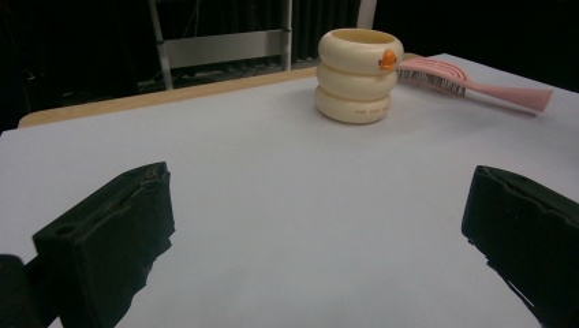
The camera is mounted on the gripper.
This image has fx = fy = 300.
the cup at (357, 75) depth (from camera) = 346 mm
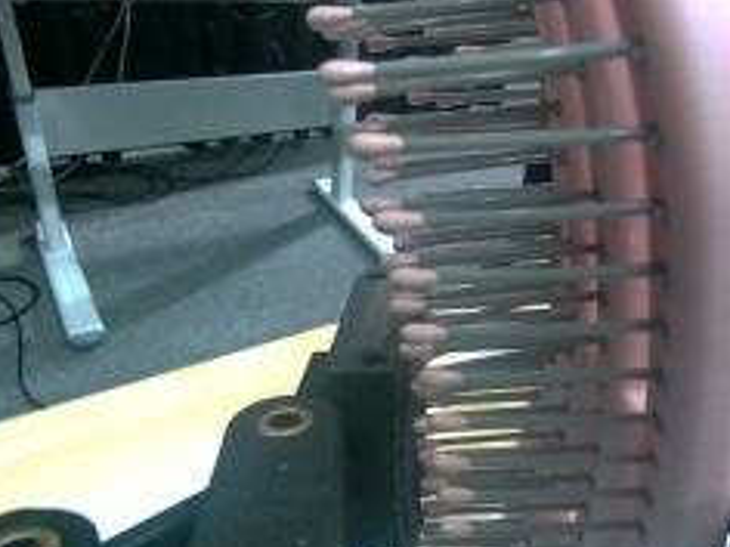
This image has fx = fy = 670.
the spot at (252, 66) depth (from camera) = 1917 mm
